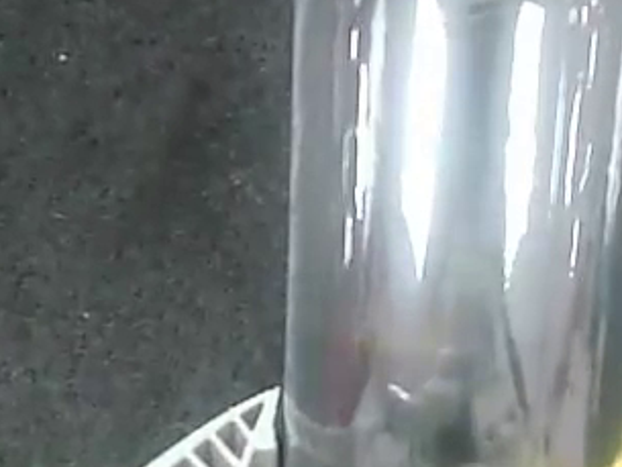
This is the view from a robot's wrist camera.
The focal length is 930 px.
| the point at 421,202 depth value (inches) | 3.9 |
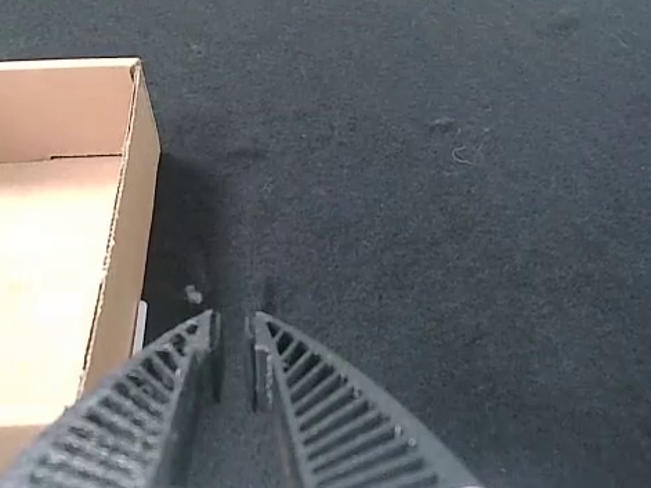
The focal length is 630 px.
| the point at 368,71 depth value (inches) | 14.0 |
